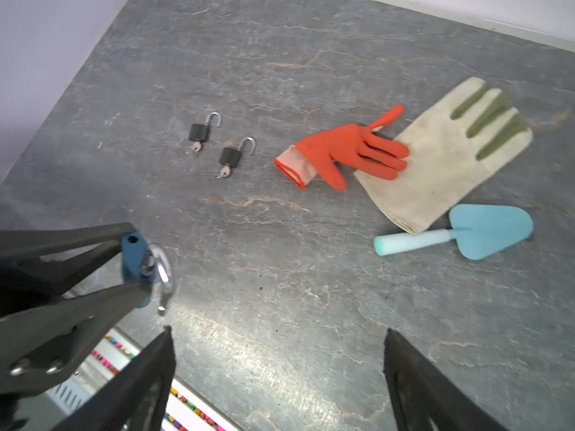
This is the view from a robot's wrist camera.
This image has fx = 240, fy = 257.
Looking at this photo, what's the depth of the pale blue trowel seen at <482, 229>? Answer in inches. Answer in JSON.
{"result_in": 13.5}
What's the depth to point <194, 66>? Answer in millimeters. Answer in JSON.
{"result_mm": 479}
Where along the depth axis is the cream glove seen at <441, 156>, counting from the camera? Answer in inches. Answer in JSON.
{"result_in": 14.5}
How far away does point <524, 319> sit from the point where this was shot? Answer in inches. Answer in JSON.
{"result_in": 13.0}
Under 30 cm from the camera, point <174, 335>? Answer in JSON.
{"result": false}
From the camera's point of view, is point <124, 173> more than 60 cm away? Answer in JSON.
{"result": false}
